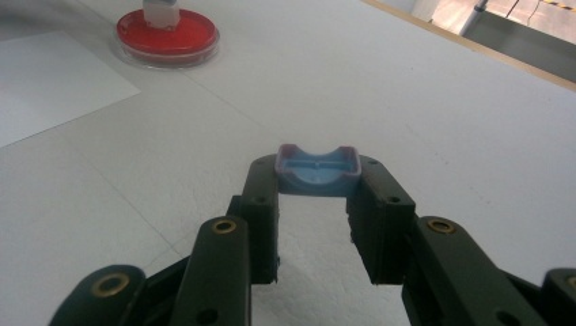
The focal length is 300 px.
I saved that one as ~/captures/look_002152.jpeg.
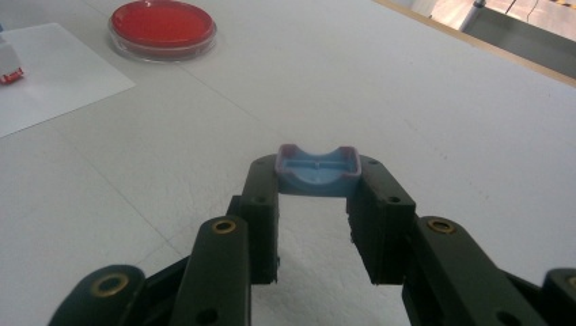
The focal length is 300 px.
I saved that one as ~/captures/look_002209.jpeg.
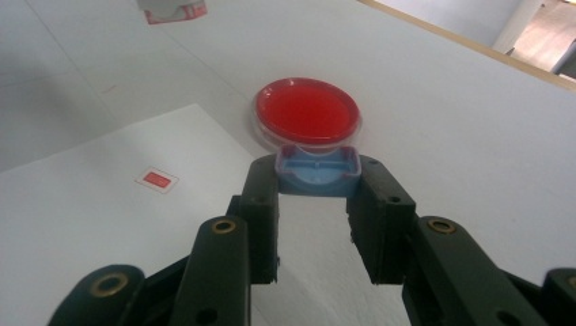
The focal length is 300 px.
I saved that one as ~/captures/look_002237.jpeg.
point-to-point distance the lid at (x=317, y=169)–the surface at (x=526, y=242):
0.163 m
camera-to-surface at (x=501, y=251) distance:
0.163 m
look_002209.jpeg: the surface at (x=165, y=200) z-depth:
0.145 m
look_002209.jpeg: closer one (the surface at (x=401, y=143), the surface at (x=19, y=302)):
the surface at (x=19, y=302)
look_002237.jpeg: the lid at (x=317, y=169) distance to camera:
0.083 m
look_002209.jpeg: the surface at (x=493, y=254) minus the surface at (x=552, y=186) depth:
-0.046 m
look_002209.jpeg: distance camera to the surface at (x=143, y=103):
0.187 m
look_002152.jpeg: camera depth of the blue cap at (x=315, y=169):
0.083 m
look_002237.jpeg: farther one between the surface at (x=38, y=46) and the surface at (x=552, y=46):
the surface at (x=552, y=46)
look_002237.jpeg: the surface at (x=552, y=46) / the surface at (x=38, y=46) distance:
2.930 m
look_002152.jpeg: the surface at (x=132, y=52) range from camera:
0.214 m
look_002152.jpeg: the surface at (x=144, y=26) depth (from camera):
0.234 m
